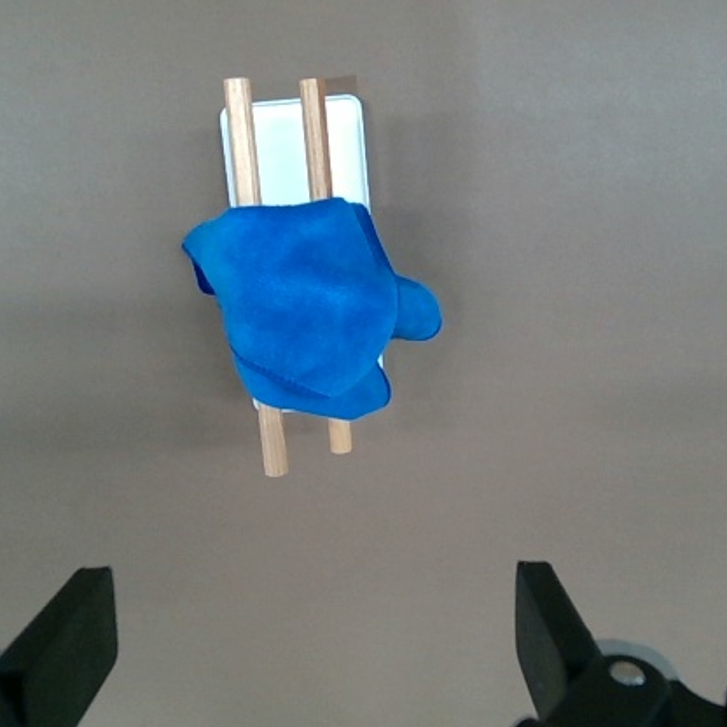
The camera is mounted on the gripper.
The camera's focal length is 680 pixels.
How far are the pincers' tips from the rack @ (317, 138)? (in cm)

The rack @ (317, 138) sits 29.9 cm from the gripper's fingertips.

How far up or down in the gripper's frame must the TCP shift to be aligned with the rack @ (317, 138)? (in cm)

In the gripper's own frame, the vertical correction needed to align with the rack @ (317, 138) is 15.0 cm up.

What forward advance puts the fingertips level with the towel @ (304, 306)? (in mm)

The forward distance from the fingertips along the approach axis to the towel @ (304, 306) is 238 mm.

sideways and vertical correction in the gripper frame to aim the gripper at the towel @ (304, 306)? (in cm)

The alignment correction needed for the towel @ (304, 306) in the gripper frame is 2.3 cm to the left and 5.0 cm up.

